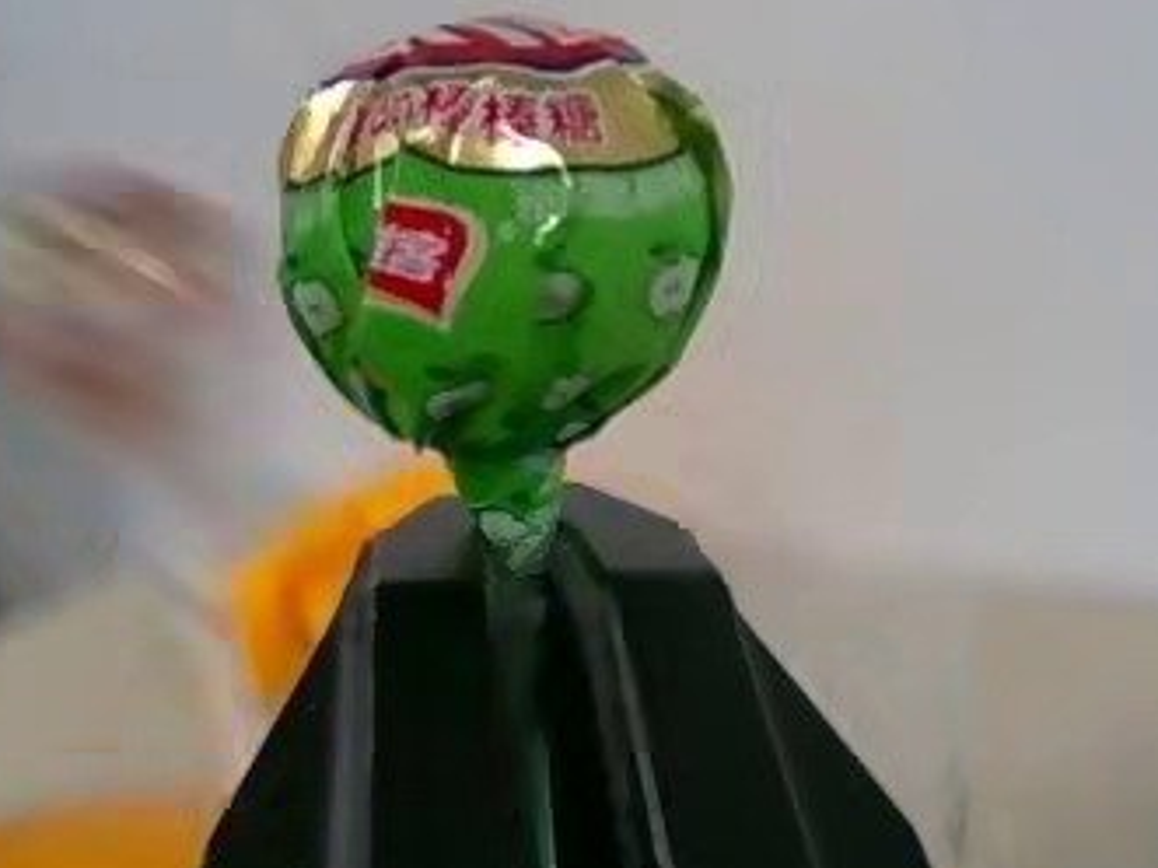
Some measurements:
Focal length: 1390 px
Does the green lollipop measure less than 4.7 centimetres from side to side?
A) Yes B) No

A

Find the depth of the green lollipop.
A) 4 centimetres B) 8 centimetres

B

